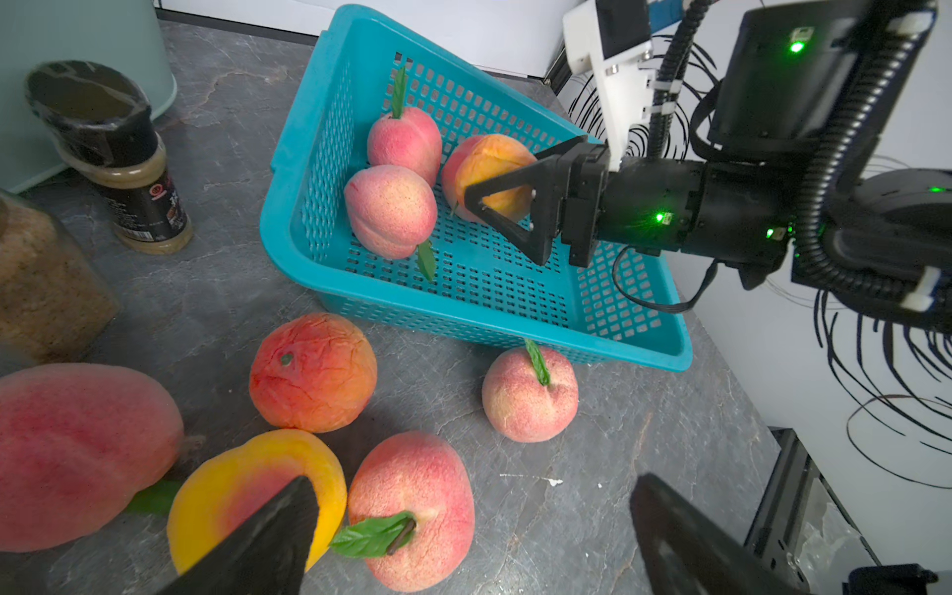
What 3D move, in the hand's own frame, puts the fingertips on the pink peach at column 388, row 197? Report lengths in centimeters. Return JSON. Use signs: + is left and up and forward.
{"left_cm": 6.5, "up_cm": 3.9, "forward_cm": 19.9}

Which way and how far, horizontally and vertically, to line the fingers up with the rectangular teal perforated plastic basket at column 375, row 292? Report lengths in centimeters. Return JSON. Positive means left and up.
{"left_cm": 5.3, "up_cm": 1.0}

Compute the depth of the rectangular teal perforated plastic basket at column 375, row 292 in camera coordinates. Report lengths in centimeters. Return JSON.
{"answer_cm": 18.2}

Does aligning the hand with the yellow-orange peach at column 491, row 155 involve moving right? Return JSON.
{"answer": true}

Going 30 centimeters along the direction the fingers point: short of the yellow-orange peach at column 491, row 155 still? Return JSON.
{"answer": false}

